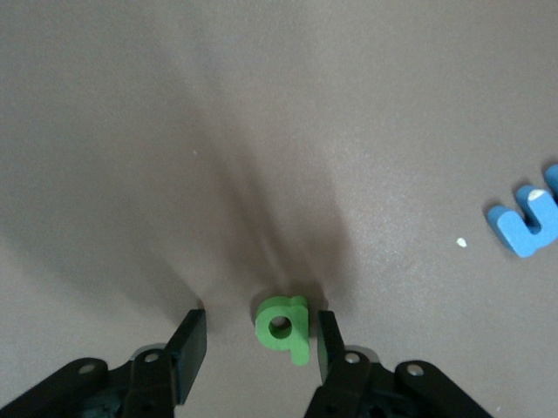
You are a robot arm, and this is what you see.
the depth at the spot at (355, 256) (metres)? -> 0.148m
Could you check if the small green lower-case letter at (283, 327) is closer to the camera than 0.07m? (Y/N) -> N
Are the camera and the spot at (465, 77) separated by more than 0.2m? (Y/N) -> N
